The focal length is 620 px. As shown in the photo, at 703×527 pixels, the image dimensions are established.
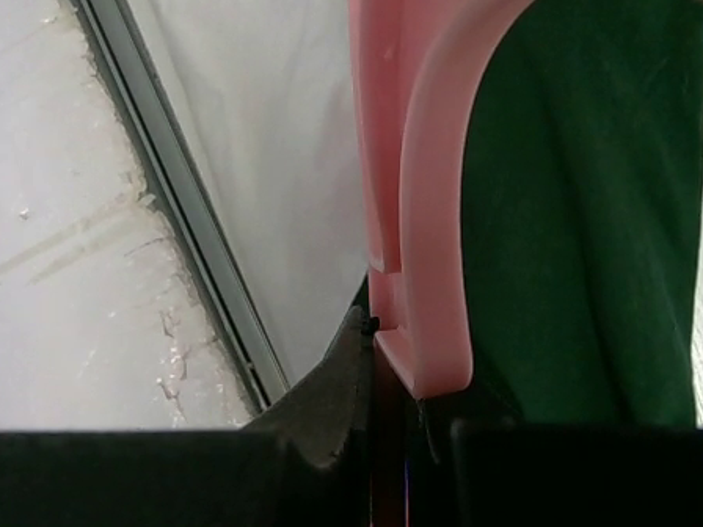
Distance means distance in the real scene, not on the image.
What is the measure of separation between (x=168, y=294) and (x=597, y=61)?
190 millimetres

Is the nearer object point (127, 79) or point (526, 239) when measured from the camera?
point (526, 239)

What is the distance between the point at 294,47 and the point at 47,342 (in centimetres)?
16.0

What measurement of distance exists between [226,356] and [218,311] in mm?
19

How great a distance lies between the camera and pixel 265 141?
24.1cm

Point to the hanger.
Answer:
(427, 192)

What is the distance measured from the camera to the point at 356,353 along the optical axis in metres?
0.114

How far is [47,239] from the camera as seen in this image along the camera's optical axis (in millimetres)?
267

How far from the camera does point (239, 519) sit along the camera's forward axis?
33 millimetres

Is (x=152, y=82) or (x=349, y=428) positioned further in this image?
(x=152, y=82)

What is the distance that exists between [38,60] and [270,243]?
0.129 meters

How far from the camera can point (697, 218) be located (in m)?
0.216

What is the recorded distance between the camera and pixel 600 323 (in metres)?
0.227

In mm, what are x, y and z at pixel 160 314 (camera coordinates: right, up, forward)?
(-77, -20, 259)

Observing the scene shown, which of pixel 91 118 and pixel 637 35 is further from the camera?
pixel 91 118

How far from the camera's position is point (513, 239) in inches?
9.22

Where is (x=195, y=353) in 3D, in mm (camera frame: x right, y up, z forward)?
(-63, -36, 257)

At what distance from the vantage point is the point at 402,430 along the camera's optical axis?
9.4 cm
